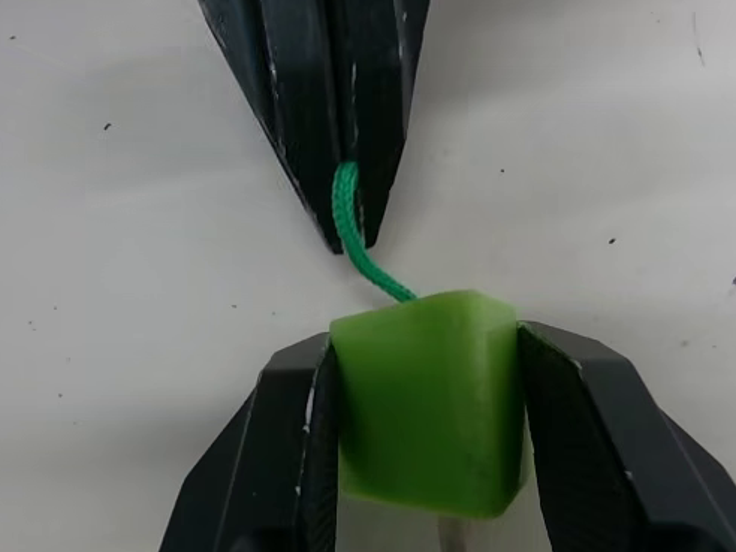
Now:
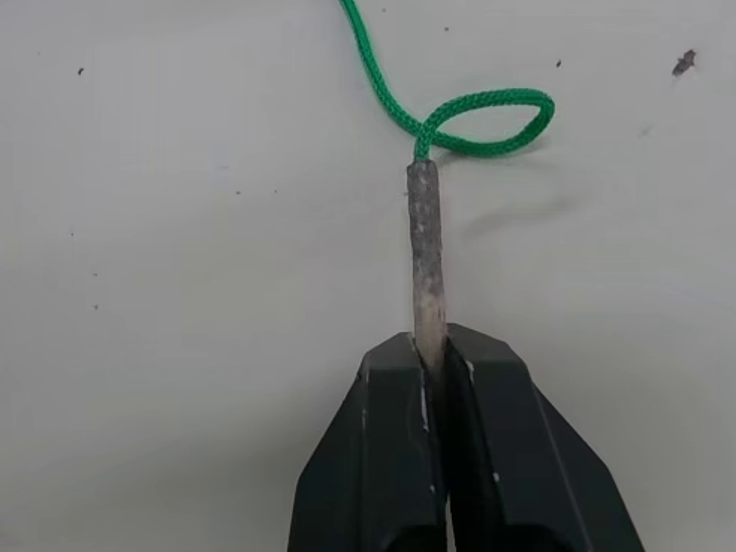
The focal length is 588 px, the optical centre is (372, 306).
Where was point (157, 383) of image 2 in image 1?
[81, 495]
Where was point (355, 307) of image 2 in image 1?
hidden
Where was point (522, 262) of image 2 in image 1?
hidden
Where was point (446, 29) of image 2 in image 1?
[490, 166]
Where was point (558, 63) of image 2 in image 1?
[606, 236]
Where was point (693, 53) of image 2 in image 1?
out of view
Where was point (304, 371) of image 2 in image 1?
hidden
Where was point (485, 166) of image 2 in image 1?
hidden
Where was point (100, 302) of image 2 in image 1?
[44, 390]
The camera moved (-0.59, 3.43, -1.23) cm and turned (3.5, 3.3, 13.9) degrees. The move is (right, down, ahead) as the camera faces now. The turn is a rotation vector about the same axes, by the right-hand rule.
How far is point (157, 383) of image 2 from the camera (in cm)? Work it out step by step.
In image 1: (81, 495)
Lens distortion: small
Without the rotation = (81, 495) rotated by (-3.5, -3.3, -13.9) degrees = (92, 614)
Parallax in y = 614 - 383 = 231 px
Pixels from centre = 614 - 306 = 308 px
Depth = (focal length × move down - pixels from centre × move ahead) / parallax = (588 × 3.43 - 308 × (-1.23)) / 231 = (2016.84 - (-378.84)) / 231 = 2395.68 / 231 = 10.4 cm
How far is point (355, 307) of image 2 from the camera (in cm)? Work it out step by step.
In image 1: hidden, so can't triangulate
Depth ≈ 10.4 cm
